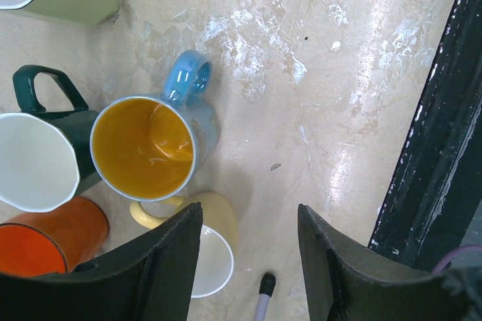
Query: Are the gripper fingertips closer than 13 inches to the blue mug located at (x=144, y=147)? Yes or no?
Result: Yes
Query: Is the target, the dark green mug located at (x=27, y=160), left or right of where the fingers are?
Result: From what I can see, left.
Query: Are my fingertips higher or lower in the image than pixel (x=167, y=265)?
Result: In the image, the fingertips appear higher than pixel (x=167, y=265).
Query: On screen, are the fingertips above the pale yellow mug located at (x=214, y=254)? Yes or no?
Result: Yes.
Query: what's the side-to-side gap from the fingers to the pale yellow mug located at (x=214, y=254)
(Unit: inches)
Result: Maybe 1.9 inches to the left.
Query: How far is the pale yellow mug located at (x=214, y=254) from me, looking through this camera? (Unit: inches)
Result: 12.4 inches.
